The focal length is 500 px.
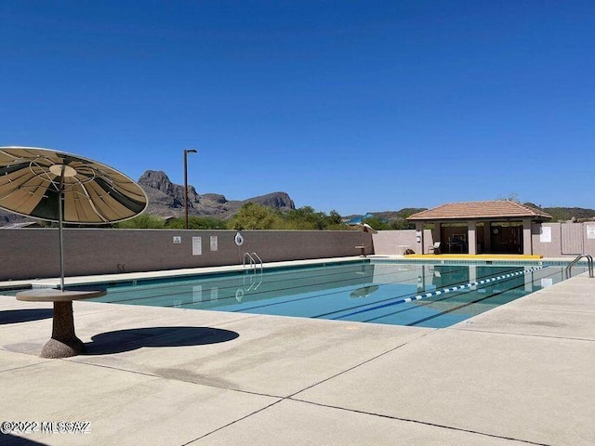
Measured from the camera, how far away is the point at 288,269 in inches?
928

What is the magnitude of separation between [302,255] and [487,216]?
37.5ft

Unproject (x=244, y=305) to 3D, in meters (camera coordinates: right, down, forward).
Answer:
(-1.27, 1.96, 11.95)

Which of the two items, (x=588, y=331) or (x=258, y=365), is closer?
(x=258, y=365)

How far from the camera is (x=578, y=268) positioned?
20969mm

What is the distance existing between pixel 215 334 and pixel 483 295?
8.90 meters

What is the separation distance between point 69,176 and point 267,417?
4.69m

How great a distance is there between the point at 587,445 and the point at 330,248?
94.0 ft

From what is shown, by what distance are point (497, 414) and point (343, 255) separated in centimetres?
2923

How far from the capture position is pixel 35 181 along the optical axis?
21.9ft

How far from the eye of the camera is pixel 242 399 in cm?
404

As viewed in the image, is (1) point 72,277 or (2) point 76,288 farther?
(1) point 72,277

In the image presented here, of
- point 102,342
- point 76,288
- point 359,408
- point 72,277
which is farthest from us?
point 72,277

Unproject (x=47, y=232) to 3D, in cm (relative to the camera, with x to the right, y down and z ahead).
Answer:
(-888, 35, 1784)

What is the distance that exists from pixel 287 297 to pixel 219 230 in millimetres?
11580

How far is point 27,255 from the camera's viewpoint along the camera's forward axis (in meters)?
17.3

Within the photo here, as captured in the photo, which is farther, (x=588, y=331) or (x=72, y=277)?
(x=72, y=277)

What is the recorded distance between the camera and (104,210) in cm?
732

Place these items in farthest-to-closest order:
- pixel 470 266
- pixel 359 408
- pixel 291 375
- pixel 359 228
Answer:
pixel 359 228
pixel 470 266
pixel 291 375
pixel 359 408

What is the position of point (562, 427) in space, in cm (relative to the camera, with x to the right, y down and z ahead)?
(174, 135, 329)

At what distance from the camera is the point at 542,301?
380 inches

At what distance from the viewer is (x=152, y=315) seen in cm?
888

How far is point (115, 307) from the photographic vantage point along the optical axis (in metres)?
10.2
